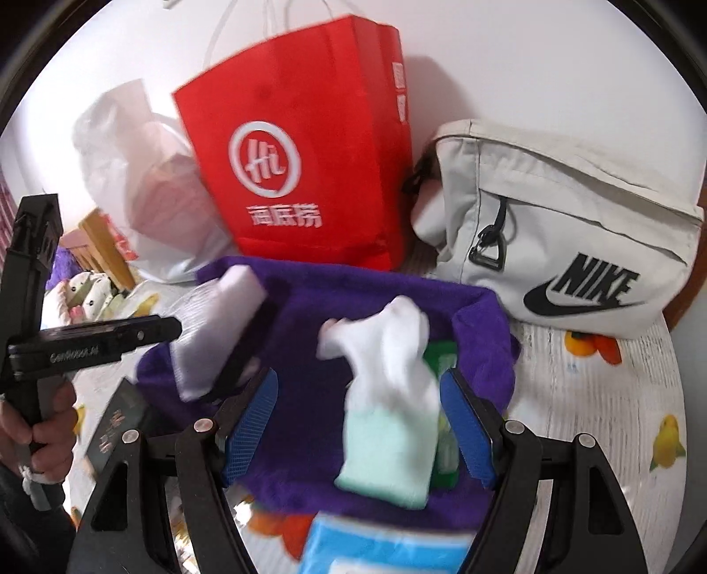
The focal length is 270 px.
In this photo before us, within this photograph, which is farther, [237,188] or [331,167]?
[237,188]

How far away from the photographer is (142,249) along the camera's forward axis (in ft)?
0.944

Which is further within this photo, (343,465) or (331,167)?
(331,167)

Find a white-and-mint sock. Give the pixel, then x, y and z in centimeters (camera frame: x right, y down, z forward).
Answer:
[389, 420], at (1.9, 7.8, 16.3)

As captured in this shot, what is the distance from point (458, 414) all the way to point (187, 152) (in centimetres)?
50.7

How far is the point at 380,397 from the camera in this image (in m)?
0.171

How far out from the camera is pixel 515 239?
0.198 meters

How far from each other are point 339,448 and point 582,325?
25.6 centimetres

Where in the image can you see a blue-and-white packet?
(389, 548)

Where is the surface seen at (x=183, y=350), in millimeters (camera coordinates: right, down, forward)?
(-177, 51, 228)

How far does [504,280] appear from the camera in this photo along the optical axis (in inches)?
8.61

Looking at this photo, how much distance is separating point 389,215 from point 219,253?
0.260 m

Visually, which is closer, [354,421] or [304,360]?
[354,421]

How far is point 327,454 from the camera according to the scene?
0.619 ft

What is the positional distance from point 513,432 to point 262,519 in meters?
0.206

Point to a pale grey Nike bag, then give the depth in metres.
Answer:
[570, 230], 0.165 metres

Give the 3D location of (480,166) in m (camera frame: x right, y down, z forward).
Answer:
(0.100, -0.111, 0.189)

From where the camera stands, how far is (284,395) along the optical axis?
0.753 ft

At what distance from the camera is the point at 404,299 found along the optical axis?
0.700ft

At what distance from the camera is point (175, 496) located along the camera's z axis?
161 mm
